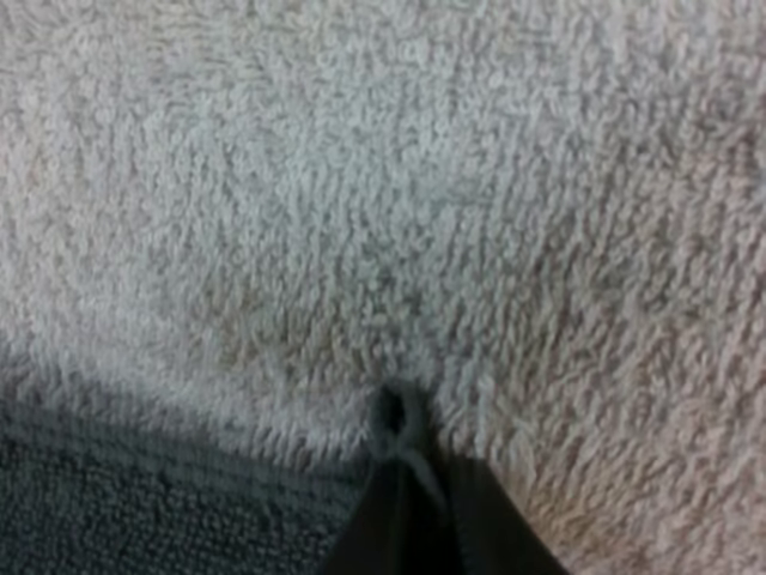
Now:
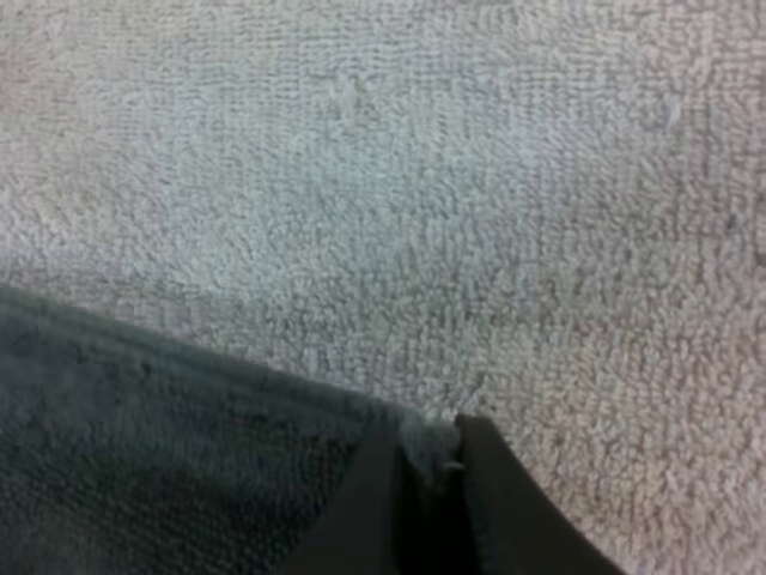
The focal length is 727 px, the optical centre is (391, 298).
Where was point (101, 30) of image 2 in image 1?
out of view
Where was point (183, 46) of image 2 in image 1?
out of view
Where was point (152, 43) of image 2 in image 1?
out of view
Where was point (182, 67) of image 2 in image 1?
out of view
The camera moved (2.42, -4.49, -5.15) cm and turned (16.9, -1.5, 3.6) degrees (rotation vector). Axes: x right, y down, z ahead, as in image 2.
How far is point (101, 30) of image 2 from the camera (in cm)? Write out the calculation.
Same point in image 1: out of view, so can't triangulate
Estimated depth ≈ 16.8 cm
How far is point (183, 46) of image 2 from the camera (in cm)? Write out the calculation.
Same point in image 1: out of view, so can't triangulate
Estimated depth ≈ 16.2 cm
